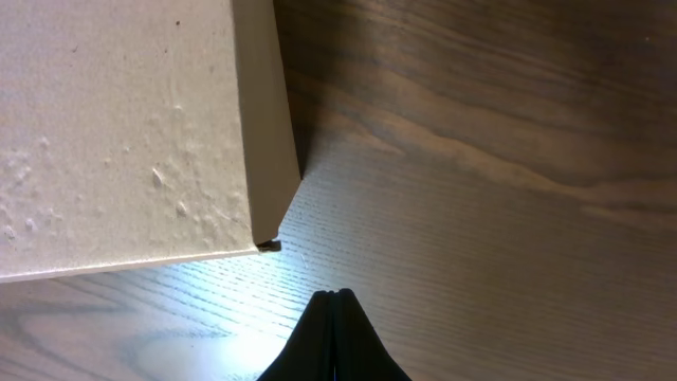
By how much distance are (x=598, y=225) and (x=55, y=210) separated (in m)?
0.329

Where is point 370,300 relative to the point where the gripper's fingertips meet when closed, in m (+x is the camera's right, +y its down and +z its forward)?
(0.028, 0.053, 0.176)

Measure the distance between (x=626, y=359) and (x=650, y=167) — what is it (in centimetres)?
16.1

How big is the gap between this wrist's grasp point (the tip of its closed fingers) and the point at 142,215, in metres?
0.078

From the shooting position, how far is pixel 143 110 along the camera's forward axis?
0.130 m

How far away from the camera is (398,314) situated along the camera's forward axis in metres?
0.274

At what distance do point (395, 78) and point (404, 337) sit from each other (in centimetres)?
20.1

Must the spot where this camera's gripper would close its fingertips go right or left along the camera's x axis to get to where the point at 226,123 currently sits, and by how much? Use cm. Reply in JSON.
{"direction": "left", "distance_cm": 3.9}

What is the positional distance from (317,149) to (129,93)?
13.3 centimetres

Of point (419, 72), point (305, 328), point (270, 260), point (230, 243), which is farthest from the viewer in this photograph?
point (270, 260)

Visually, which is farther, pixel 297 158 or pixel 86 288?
pixel 86 288

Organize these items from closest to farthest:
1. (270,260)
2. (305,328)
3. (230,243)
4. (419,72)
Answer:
(305,328)
(230,243)
(419,72)
(270,260)

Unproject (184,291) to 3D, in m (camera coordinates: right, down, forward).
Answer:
(-0.119, 0.081, 0.270)

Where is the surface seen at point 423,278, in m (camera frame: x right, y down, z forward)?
(0.069, 0.070, 0.267)

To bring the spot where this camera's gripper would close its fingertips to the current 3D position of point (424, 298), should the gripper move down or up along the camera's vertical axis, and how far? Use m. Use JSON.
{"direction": "down", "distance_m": 0.052}

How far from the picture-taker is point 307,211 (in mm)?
256

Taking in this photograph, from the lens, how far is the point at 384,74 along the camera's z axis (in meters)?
0.234

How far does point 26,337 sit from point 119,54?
0.285m

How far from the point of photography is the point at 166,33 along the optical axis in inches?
5.07

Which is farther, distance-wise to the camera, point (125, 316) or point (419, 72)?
point (125, 316)

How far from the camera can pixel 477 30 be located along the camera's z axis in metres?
0.228

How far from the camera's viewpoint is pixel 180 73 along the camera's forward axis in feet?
0.420

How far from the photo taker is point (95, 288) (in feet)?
0.885

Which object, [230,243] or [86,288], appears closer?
[230,243]

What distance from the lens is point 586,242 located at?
26.0cm

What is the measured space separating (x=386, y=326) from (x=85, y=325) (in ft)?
0.805

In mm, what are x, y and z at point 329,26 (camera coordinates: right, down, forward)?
(-4, -108, 228)
